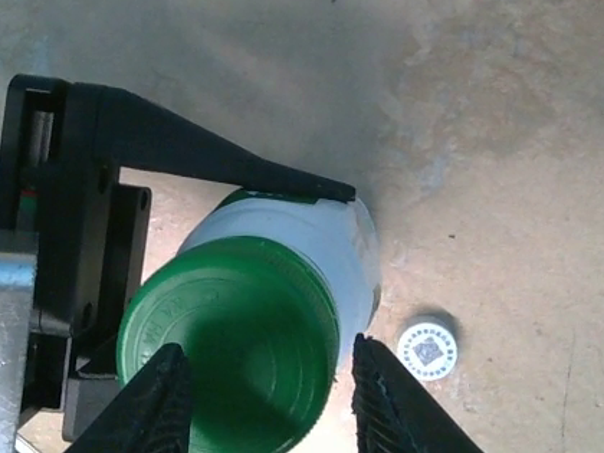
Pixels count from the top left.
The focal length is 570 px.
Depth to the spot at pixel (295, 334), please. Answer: About 9.9 cm.
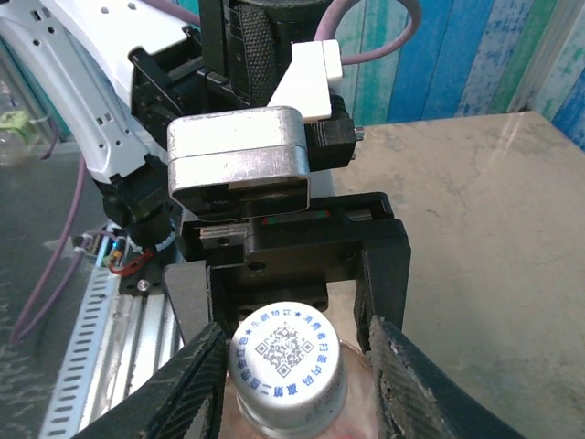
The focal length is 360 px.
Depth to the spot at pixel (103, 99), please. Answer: About 37.5 cm.
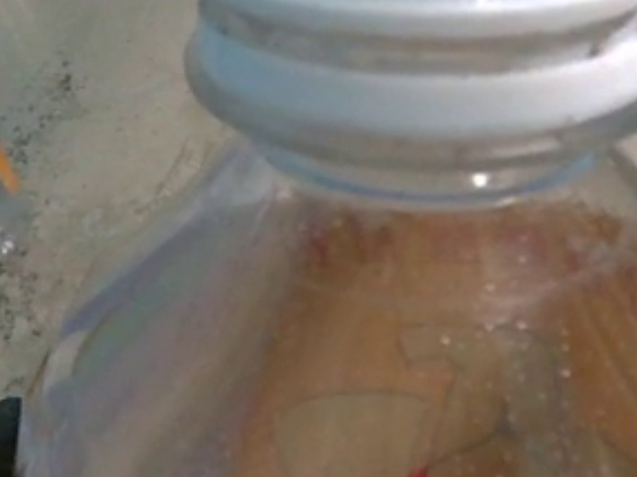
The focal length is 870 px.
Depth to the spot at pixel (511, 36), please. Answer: About 4.2 cm.
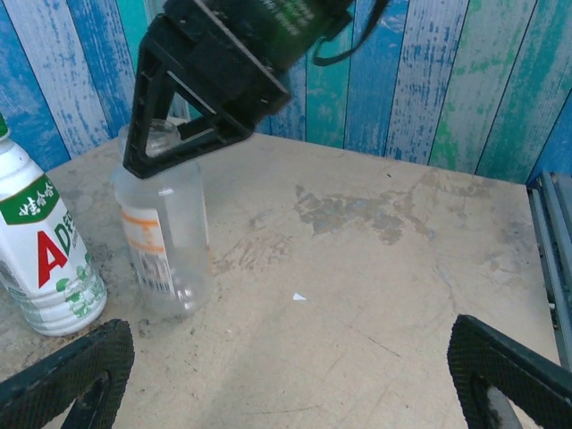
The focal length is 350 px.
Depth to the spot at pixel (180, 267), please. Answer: About 26.7 cm.
